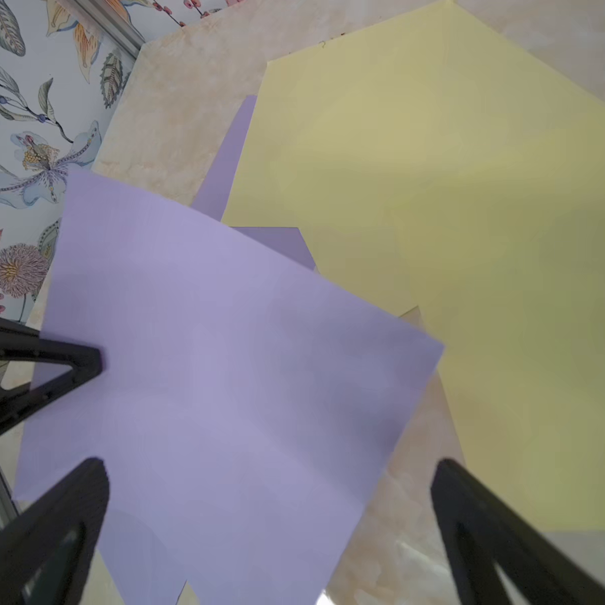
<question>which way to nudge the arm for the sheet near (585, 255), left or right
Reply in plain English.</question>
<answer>To line up with the sheet near (585, 255), the gripper must shift right.</answer>
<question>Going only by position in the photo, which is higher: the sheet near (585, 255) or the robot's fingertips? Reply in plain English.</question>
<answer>In the photo, the sheet near (585, 255) appears higher than the robot's fingertips.</answer>
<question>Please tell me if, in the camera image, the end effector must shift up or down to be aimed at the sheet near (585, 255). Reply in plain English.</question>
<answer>For the jaws to point directly at the sheet near (585, 255), the camera frame direction is up.</answer>
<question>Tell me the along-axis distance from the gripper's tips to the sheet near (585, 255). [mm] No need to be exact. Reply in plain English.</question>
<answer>Projected onto the approach axis, the distance from the fingertips to the sheet near (585, 255) comes to 115 mm.</answer>
